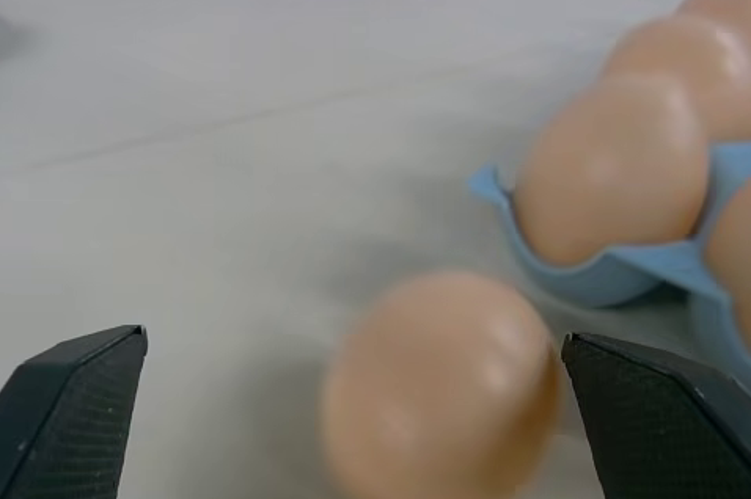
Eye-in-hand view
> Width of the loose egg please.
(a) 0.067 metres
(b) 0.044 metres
b
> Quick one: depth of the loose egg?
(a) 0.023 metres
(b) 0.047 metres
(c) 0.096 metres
c
